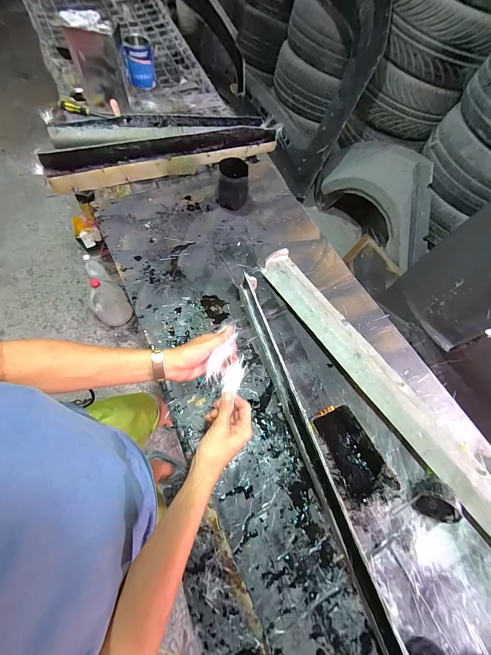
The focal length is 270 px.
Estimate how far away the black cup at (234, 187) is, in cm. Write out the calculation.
Edge pixels: (233, 157), (232, 211)
Real span ≈ 17.7 cm
Span in the image = sqrt((233 - 232)^2 + (211 - 157)^2) = 54 px
Distance = focal length * real span / span in the image = 270 * 17.7 / 54 = 88.5 cm
